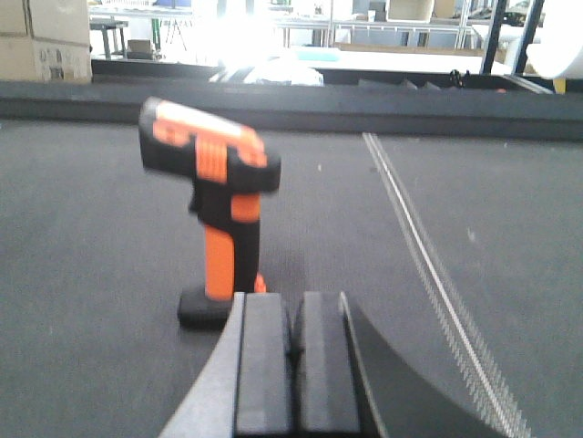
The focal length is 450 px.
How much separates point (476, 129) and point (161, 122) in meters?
0.77

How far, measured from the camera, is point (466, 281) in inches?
18.04

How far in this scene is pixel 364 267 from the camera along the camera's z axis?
18.63 inches

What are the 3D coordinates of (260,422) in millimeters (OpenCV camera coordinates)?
(-4, 37, 76)

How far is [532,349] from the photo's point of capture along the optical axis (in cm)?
37.2

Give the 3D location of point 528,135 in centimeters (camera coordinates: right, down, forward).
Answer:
(48.1, -13.8, 90.7)

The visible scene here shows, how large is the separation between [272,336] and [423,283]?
0.38m

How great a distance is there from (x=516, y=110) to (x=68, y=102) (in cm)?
88.6

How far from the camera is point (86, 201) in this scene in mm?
596

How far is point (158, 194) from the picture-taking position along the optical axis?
0.62 m

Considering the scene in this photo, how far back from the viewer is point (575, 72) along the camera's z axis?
1.33 meters

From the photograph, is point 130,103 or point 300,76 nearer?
point 130,103

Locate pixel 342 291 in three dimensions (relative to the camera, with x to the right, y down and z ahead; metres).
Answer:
(0.053, 0.084, 0.435)

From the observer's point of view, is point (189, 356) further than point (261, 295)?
Yes

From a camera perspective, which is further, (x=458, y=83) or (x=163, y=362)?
(x=458, y=83)

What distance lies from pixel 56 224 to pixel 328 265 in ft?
1.06

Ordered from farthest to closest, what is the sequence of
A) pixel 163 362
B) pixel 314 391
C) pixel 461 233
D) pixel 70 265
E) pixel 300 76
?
pixel 300 76
pixel 461 233
pixel 70 265
pixel 163 362
pixel 314 391

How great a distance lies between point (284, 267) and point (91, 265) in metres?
0.20

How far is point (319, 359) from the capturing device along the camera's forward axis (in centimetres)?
9.4

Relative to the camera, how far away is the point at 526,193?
2.173ft

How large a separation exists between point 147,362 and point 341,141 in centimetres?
60.9

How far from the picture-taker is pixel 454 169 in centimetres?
74.8

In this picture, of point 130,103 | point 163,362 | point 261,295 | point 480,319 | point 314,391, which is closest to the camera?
point 314,391
